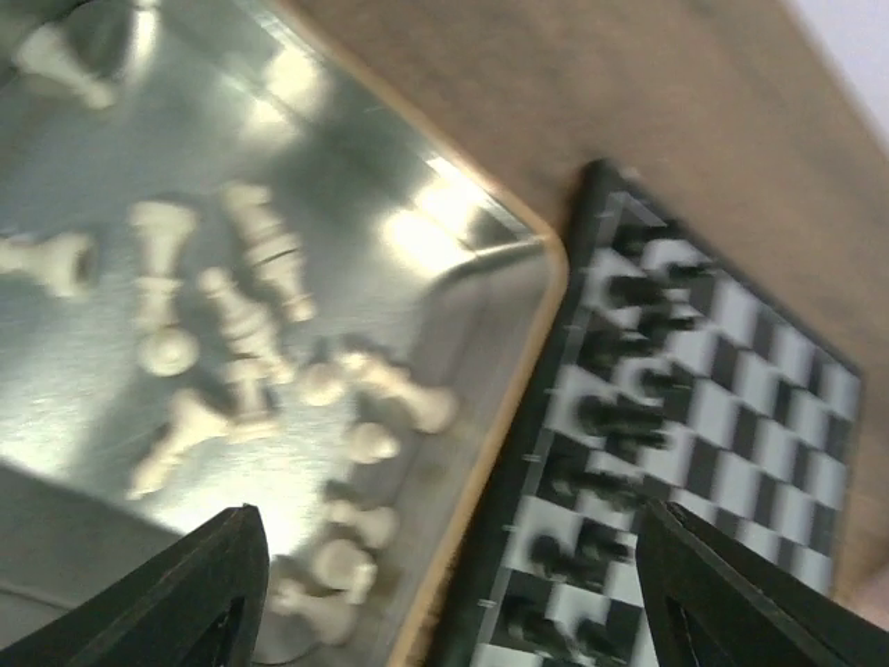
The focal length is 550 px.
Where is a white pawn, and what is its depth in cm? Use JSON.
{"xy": [375, 524], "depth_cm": 20.6}
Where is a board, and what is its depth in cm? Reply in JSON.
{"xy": [757, 431], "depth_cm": 32.7}
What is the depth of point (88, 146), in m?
0.176
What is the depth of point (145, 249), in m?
0.182
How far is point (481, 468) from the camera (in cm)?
18.4
